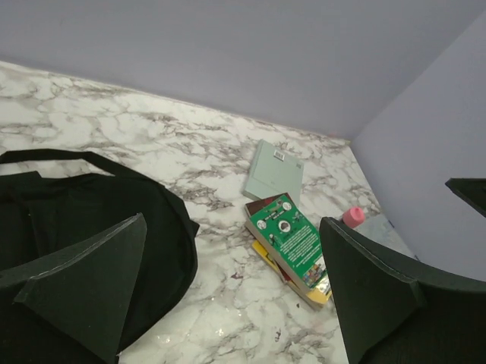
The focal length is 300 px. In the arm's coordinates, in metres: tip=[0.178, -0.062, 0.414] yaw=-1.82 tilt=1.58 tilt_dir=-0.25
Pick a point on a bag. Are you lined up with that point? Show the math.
Bag: at (48, 214)
Going straight down, the gripper lands at: (117, 361)
Offset right in the picture ≈ -0.161 m
Offset up in the picture ≈ 0.187 m
Picture right, in the arm's axes = (cos(yaw), sin(yaw)) = (cos(-1.82), sin(-1.82)) = (-0.247, -0.969)
Picture up, in the arm's axes = (-sin(yaw), cos(yaw)) = (0.969, -0.247)
Move = offset right · picture right + offset up · picture up = -0.161 · (-0.247, -0.969) + 0.187 · (0.969, -0.247) = (0.221, 0.110) m
Goal = tip + move = (0.178, -0.062) + (0.221, 0.110) = (0.399, 0.048) m
Length of the move = √(0.221² + 0.110²) = 0.247 m
Lined up (within 0.02 m)? 0.247 ≥ 0.02, so no
